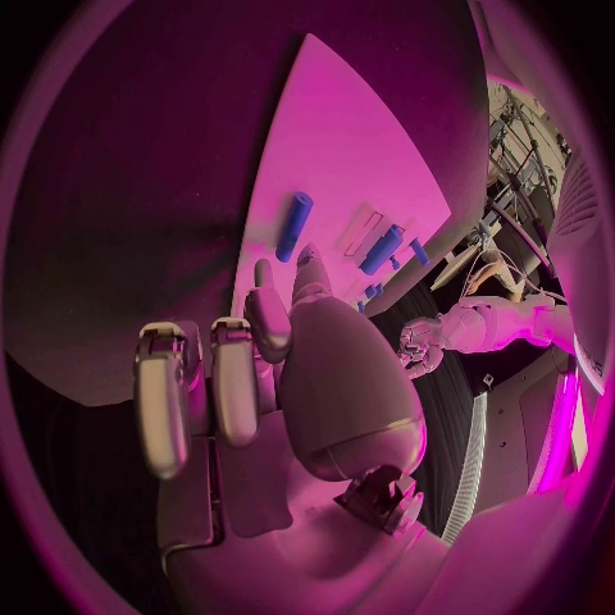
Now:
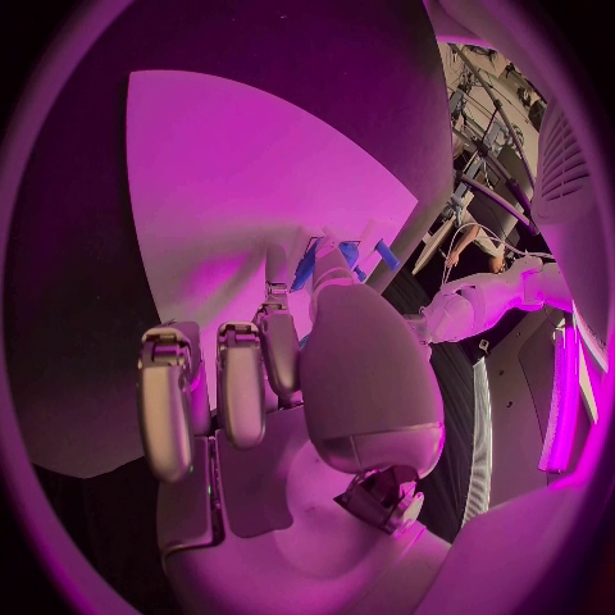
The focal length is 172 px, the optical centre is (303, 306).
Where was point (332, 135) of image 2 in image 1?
[404, 138]
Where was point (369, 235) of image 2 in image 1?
[410, 228]
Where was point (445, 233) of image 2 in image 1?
[468, 257]
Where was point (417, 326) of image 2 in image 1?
[433, 329]
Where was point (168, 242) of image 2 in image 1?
[281, 167]
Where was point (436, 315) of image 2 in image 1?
[452, 323]
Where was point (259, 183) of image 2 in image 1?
[354, 154]
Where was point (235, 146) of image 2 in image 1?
[349, 120]
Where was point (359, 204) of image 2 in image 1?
[408, 198]
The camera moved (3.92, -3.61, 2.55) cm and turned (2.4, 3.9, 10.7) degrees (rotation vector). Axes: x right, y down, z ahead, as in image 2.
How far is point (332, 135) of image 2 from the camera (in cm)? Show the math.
Same point in image 1: (404, 138)
Lens distortion: too large to triangulate
Estimated depth ≈ 9.2 cm
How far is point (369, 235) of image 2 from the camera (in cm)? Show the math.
Same point in image 1: (410, 228)
Lens distortion: too large to triangulate
Estimated depth ≈ 21.6 cm
